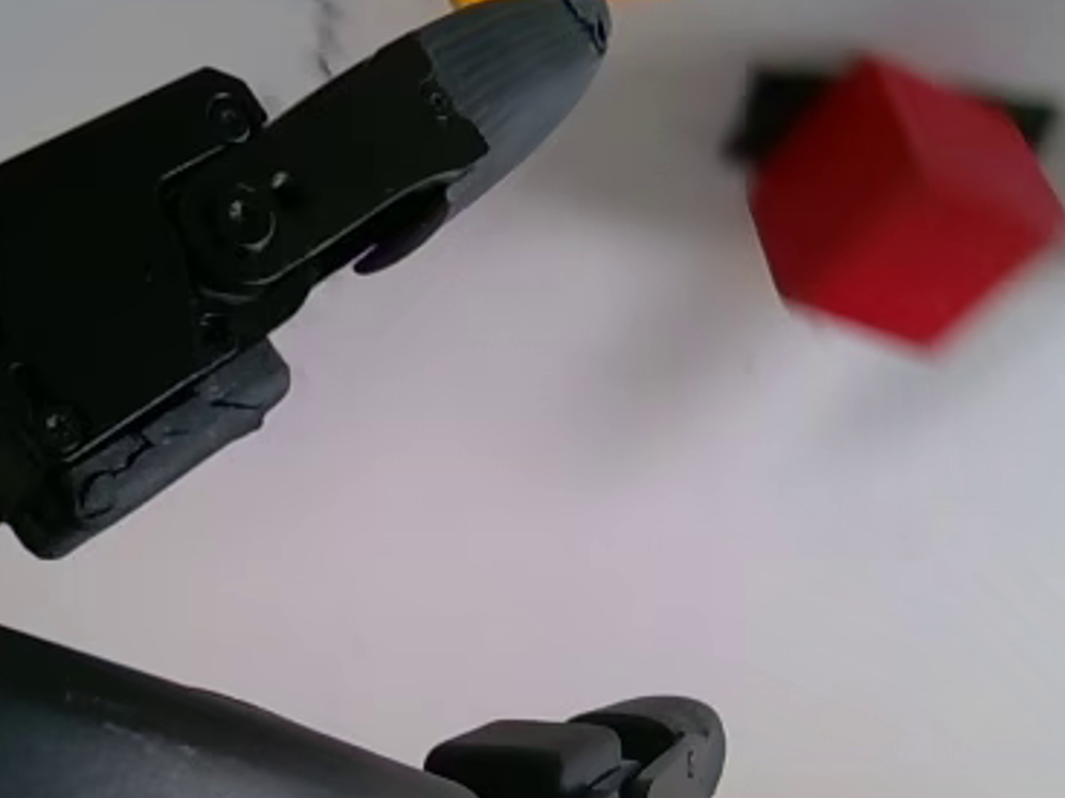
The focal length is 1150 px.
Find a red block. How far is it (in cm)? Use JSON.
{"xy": [901, 201], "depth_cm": 25.2}
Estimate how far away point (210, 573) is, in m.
0.434
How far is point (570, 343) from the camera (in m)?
0.351
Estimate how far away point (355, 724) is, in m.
0.542
